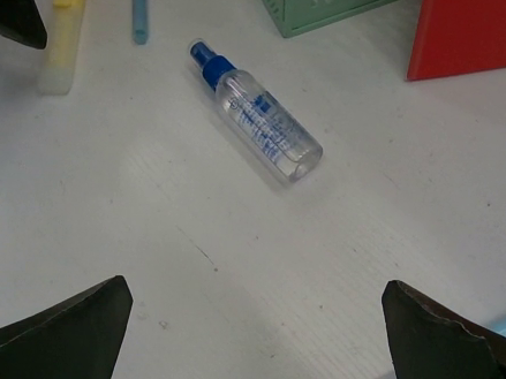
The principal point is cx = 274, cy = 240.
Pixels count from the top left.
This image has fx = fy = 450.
Question: Locate the small spray bottle in 3D relative to the camera. Output x, y, z in centimetres, where the axes are x right, y down, z forward.
Answer: (-1.2, -8.7, 31.1)

